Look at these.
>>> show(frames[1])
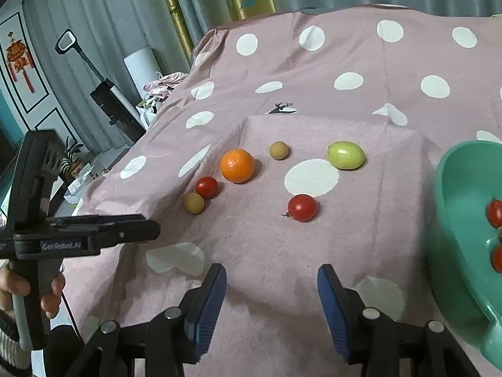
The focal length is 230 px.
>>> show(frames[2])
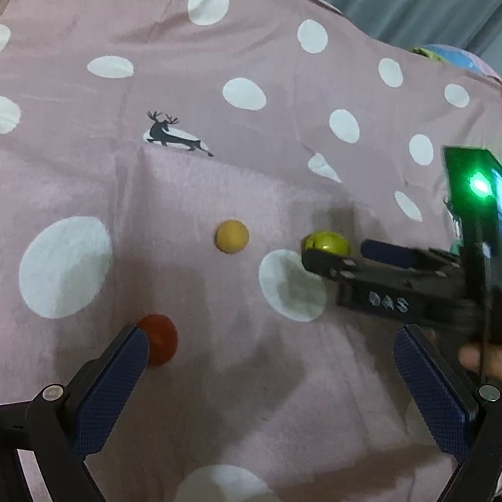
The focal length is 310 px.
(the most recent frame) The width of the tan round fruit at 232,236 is 0.029 metres.
